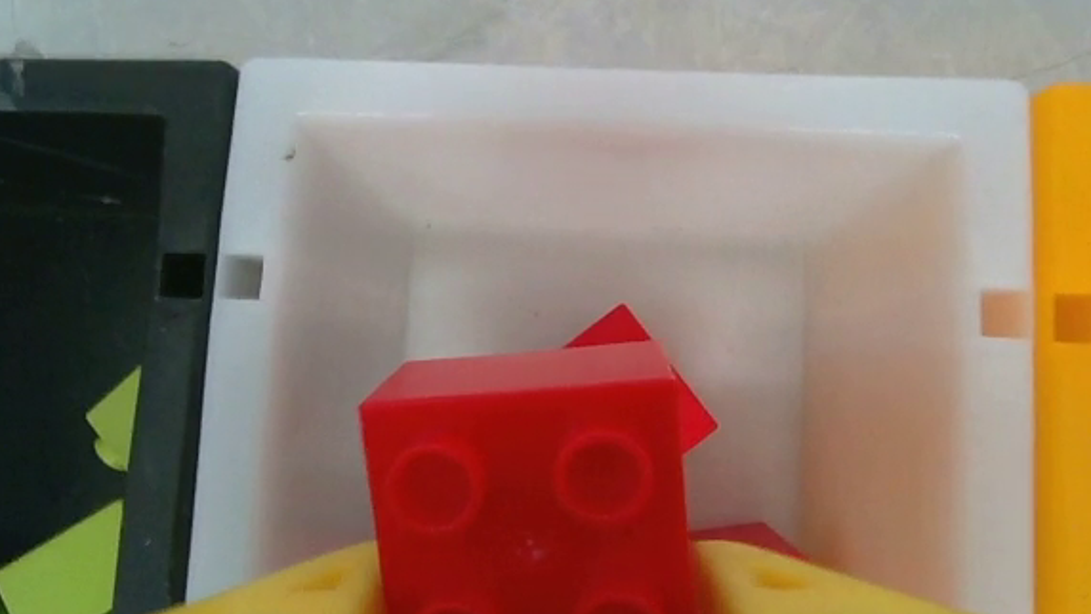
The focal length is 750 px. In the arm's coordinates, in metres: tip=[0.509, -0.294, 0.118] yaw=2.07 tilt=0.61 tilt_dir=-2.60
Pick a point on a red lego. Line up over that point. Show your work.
Red lego: at (525, 546)
Spot straight below the gripper: (548, 581)
Error right in the image ≈ -0.002 m
Error up in the image ≈ 0.007 m
Image right, in the arm's axes = (cos(yaw), sin(yaw)) = (cos(2.07), sin(2.07)) = (-0.479, 0.878)
Image up, in the arm's axes = (-sin(yaw), cos(yaw)) = (-0.878, -0.479)
Move = error right × image right + error up × image up = -0.002 × (-0.479, 0.878) + 0.007 × (-0.878, -0.479) = (-0.005, -0.005) m
Goal = tip + move = (0.509, -0.294) + (-0.005, -0.005) = (0.504, -0.299) m
Length of the move = √((-0.005)² + (-0.005)²) = 0.007 m
Lined up before the move (within 0.02 m)? 0.007 < 0.02, so yes
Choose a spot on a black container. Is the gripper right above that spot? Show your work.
Black container: at (58, 88)
Spot straight below the gripper: (548, 581)
Error right in the image ≈ -0.078 m
Error up in the image ≈ 0.072 m
Image right, in the arm's axes = (cos(yaw), sin(yaw)) = (cos(2.07), sin(2.07)) = (-0.479, 0.878)
Image up, in the arm's axes = (-sin(yaw), cos(yaw)) = (-0.878, -0.479)
Move = error right × image right + error up × image up = -0.078 × (-0.479, 0.878) + 0.072 × (-0.878, -0.479) = (-0.026, -0.103) m
Goal = tip + move = (0.509, -0.294) + (-0.026, -0.103) = (0.483, -0.397) m
Length of the move = √((-0.026)² + (-0.103)²) = 0.106 m
Lined up (within 0.02 m)? 0.106 ≥ 0.02, so no
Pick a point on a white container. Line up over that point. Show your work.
White container: at (611, 96)
Spot straight below the gripper: (548, 581)
Error right in the image ≈ 0.010 m
Error up in the image ≈ 0.068 m
Image right, in the arm's axes = (cos(yaw), sin(yaw)) = (cos(2.07), sin(2.07)) = (-0.479, 0.878)
Image up, in the arm's axes = (-sin(yaw), cos(yaw)) = (-0.878, -0.479)
Move = error right × image right + error up × image up = 0.010 × (-0.479, 0.878) + 0.068 × (-0.878, -0.479) = (-0.064, -0.024) m
Goal = tip + move = (0.509, -0.294) + (-0.064, -0.024) = (0.445, -0.318) m
Length of the move = √((-0.064)² + (-0.024)²) = 0.068 m
Lined up before the move (within 0.02 m)? 0.068 ≥ 0.02, so no
